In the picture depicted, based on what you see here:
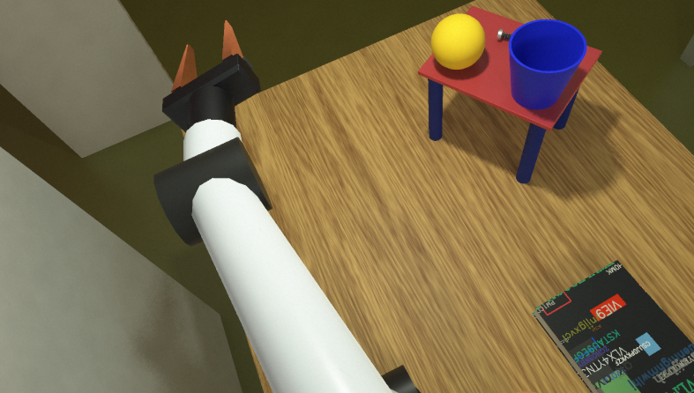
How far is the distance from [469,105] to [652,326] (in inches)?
17.05

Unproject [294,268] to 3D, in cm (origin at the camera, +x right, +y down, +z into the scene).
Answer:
(-3.5, 4.8, 33.6)

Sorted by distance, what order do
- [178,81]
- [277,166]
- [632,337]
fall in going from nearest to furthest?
[178,81] → [632,337] → [277,166]

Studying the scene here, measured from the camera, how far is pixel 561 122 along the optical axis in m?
0.79

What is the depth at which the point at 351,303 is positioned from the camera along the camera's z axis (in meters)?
0.72

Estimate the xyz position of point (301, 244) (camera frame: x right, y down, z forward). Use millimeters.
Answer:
(-71, 75, 780)

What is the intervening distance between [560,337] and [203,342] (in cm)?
104.1

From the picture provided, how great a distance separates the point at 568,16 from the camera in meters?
2.09

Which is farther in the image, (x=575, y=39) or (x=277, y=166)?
(x=277, y=166)

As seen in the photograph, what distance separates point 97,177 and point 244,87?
1.76 metres

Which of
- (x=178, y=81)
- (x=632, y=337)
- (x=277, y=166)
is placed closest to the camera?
(x=178, y=81)

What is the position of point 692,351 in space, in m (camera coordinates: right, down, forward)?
(0.417, 0.187, 0.602)

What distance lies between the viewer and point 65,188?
205.2 cm

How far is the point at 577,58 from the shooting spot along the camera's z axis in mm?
595

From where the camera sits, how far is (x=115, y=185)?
6.626 feet

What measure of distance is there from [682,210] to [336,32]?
1802 mm

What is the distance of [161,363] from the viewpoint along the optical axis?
107.4 centimetres

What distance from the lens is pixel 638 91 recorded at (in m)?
1.86

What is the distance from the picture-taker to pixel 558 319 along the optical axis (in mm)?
644

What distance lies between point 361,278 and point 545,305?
10.00 inches

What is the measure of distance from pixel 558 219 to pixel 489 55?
26.0 cm

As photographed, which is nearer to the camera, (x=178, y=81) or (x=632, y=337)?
(x=178, y=81)
